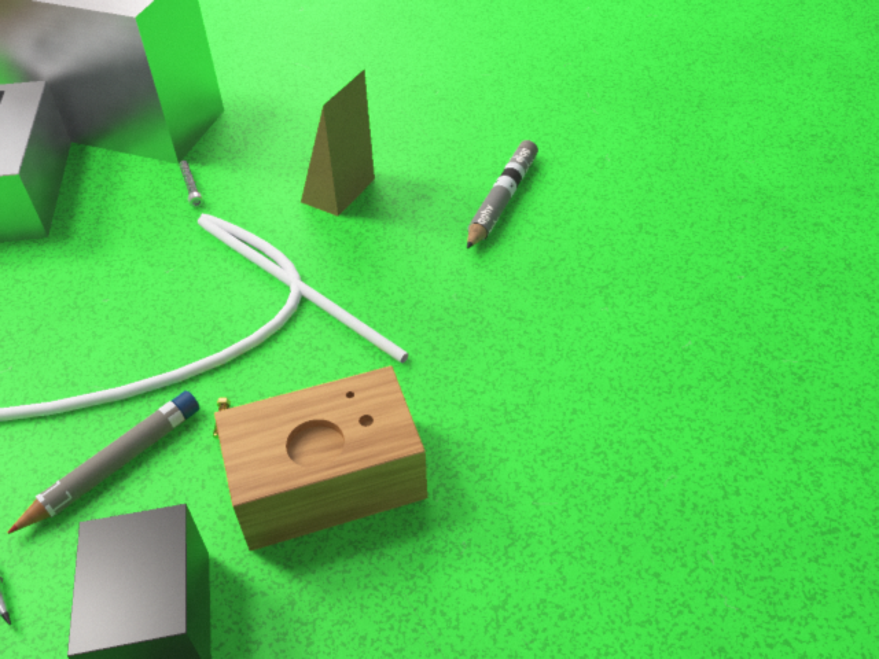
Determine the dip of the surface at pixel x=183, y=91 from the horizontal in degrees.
90
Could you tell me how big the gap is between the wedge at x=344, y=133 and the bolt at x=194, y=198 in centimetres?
6.0
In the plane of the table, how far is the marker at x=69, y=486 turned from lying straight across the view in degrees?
47
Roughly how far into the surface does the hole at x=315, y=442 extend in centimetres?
0.6
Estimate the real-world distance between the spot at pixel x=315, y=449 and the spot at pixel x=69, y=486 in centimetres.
11.7
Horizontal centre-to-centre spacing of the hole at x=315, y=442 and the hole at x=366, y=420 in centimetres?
2.4
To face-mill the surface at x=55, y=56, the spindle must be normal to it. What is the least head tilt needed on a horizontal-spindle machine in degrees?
0
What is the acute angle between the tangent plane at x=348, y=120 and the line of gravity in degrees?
0
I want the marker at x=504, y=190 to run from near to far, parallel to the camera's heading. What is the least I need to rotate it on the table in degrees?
25
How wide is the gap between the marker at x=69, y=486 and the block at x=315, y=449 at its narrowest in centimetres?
3.3
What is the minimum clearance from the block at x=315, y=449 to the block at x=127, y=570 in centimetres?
1.7
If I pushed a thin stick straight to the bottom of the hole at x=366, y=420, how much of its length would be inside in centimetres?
0.4
